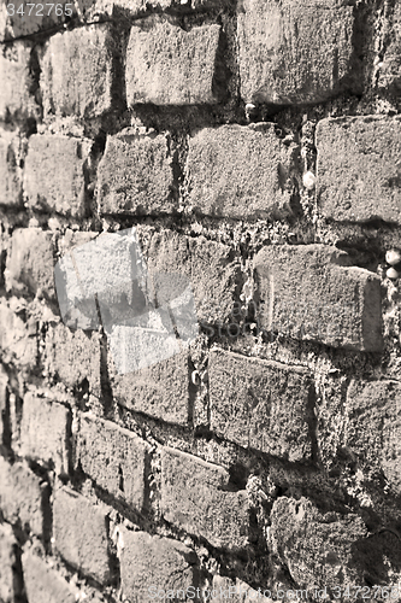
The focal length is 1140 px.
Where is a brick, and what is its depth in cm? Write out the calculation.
Position in the image: (319, 297)
Opposite edges: (254, 263), (381, 328)
Apparent size = √((381 - 254)² + (328 - 263)²) = 143 px
Physical size ≈ 11.5 cm
Distance from the camera = focal length · physical size / apparent size = 1140 · 11.5 / 143 = 91.7 cm
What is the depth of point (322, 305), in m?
0.92
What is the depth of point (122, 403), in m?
1.20
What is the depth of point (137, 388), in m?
1.16
